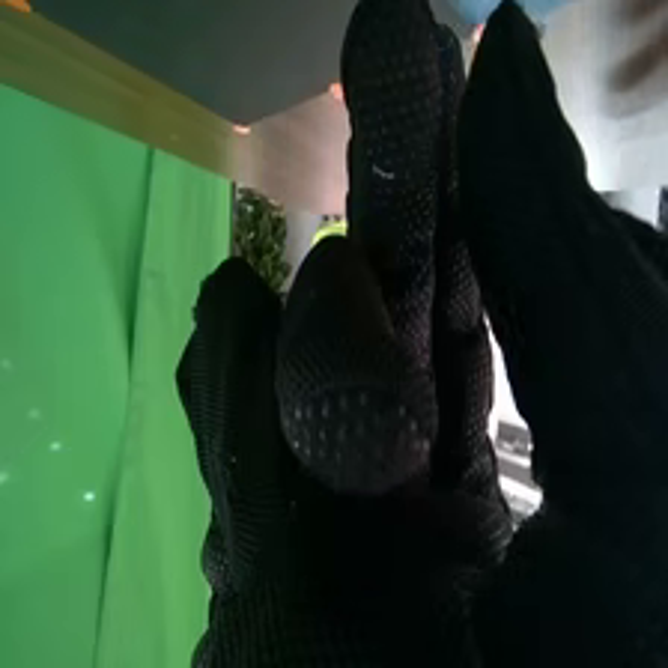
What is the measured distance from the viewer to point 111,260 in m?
1.04

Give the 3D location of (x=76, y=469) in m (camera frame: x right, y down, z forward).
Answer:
(-0.779, 0.232, 0.996)

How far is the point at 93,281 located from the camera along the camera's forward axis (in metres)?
1.00

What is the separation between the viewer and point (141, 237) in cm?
112.3

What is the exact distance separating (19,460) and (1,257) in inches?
11.80

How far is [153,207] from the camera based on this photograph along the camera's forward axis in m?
1.16

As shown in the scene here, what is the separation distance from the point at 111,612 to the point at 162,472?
0.28m

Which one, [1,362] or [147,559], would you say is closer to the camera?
[1,362]

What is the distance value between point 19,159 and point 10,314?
8.77 inches

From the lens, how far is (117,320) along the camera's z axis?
1069mm

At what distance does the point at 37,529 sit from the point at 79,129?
0.64 metres

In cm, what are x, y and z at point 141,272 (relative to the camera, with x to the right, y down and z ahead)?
(-65.8, -11.1, 112.7)

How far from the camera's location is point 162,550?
1240 mm

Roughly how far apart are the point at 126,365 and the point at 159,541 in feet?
1.29

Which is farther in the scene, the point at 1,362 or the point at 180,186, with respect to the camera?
the point at 180,186

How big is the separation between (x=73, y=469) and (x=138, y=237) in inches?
17.47

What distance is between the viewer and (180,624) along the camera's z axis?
1315 millimetres

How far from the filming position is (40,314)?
0.90 m

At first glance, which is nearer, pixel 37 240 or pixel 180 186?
pixel 37 240

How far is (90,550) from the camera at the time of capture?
103.9 centimetres

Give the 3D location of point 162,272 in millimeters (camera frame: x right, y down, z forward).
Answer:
(-620, -117, 1190)
